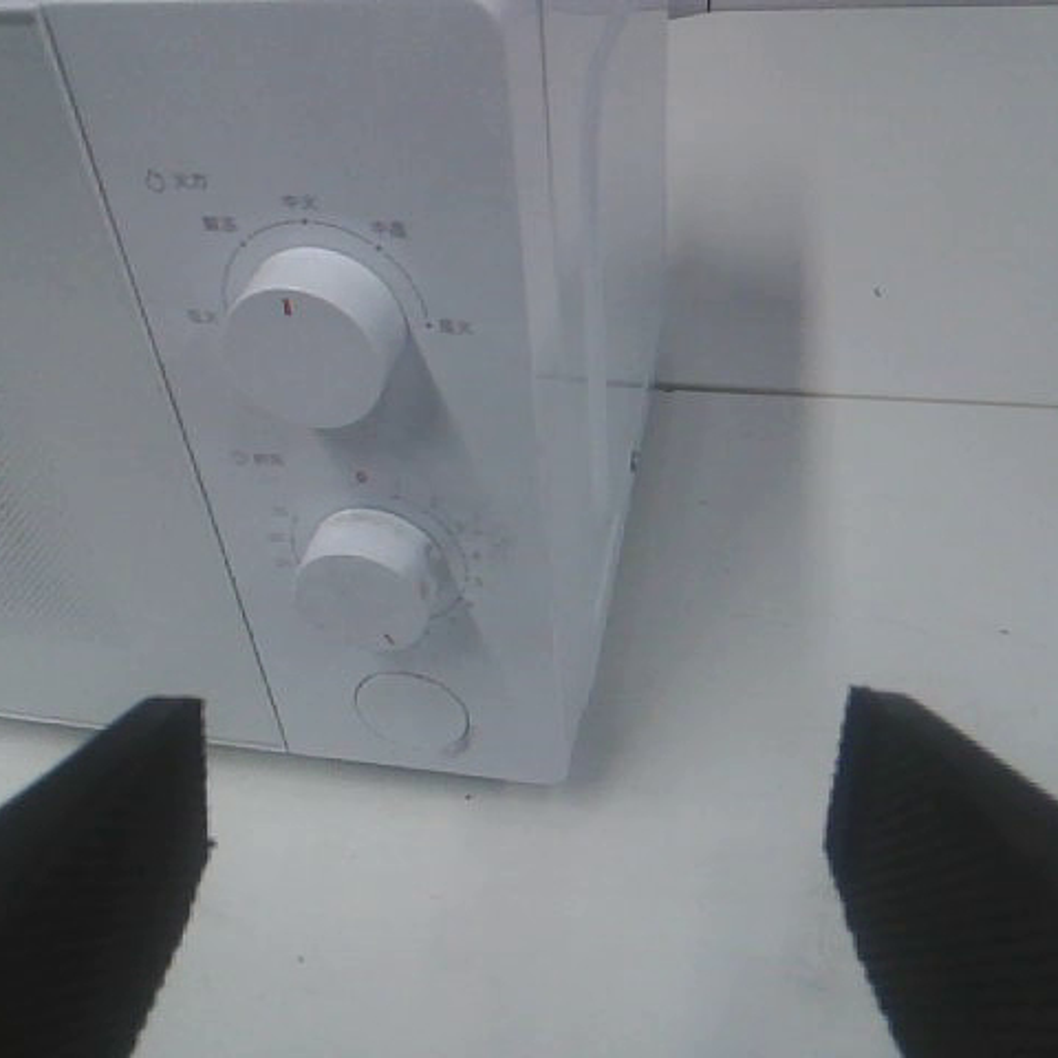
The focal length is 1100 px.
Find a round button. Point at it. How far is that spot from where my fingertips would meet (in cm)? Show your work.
Where the fingertips would meet: at (519, 772), depth ≈ 12.0 cm
Round button: at (411, 715), depth ≈ 33.4 cm
Ahead = object depth - fingertip depth = 33.4 - 12.0 = 21.4 cm
Right of the fingertips ≈ -3.3 cm
Down from the fingertips ≈ 3.8 cm
Straight-line distance = sqrt(ahead^2 + right^2 + down^2) = sqrt(21.4^2 + (-3.3)^2 + 3.8^2) = 22.0 cm
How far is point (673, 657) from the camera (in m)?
0.404
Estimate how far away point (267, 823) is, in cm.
36.0
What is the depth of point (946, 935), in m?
0.095
